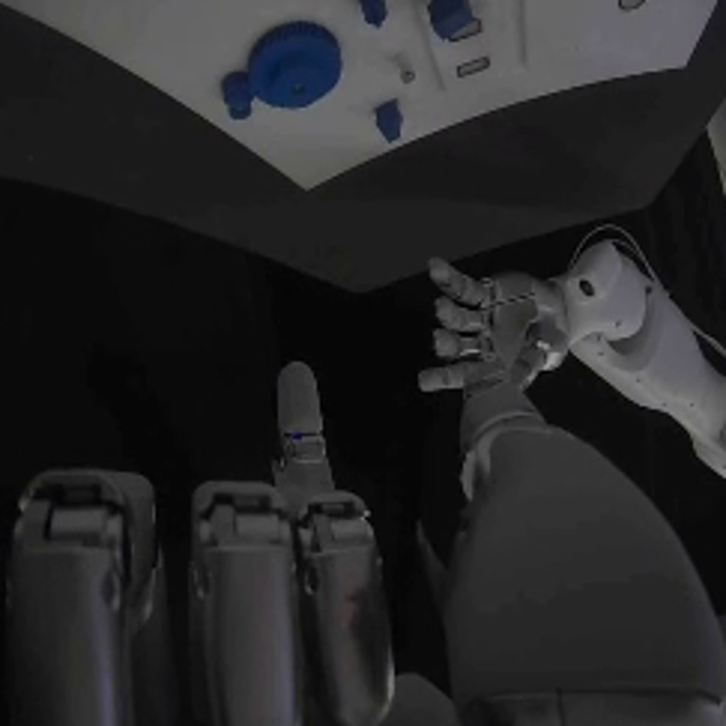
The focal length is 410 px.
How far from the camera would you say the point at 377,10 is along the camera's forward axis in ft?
0.672

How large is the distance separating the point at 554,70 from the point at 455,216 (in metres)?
0.269

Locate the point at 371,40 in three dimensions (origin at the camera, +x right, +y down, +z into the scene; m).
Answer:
(0.003, -0.174, 0.242)

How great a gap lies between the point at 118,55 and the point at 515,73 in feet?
0.915

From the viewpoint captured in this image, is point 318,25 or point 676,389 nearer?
point 318,25

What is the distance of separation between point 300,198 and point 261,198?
0.042 m

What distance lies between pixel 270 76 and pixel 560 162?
36.2 centimetres

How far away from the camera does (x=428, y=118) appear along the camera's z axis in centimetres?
33.4

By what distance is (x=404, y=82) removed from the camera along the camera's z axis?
267 mm

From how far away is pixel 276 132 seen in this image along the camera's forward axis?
1.018 ft

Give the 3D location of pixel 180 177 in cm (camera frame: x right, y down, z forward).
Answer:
(-15.8, -13.3, 32.4)

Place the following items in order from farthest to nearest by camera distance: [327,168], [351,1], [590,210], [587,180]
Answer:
1. [590,210]
2. [587,180]
3. [327,168]
4. [351,1]

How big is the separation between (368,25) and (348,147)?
0.417ft

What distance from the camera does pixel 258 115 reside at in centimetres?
28.4

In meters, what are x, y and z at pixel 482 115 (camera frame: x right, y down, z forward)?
(0.106, -0.187, 0.341)

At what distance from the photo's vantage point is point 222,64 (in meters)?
0.228

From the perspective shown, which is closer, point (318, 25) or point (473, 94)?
point (318, 25)

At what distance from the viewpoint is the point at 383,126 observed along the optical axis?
30.6cm

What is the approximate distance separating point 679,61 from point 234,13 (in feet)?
1.153

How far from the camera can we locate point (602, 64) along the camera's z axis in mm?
270

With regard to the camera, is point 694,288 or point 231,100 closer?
point 231,100

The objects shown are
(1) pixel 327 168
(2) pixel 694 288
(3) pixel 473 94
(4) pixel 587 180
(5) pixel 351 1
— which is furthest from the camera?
(2) pixel 694 288

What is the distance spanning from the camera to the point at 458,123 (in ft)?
1.152
